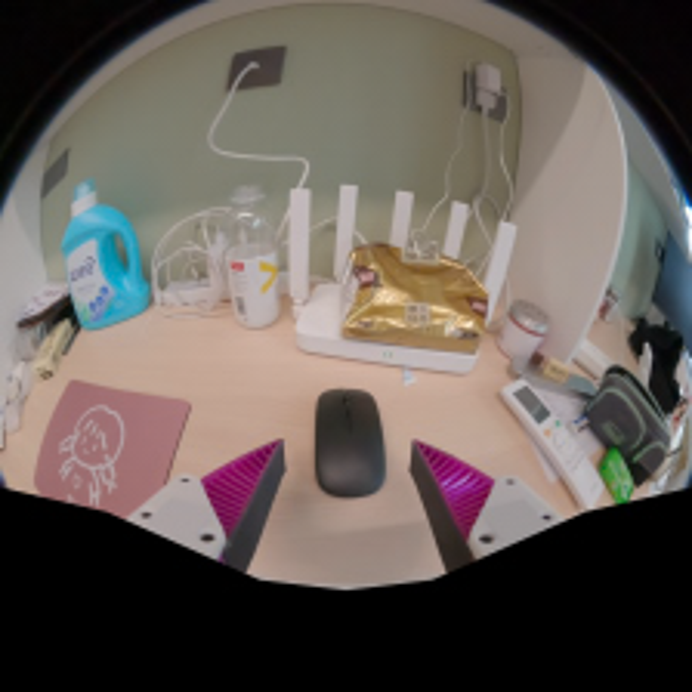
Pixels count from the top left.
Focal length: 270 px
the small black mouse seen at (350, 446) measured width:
5 centimeters
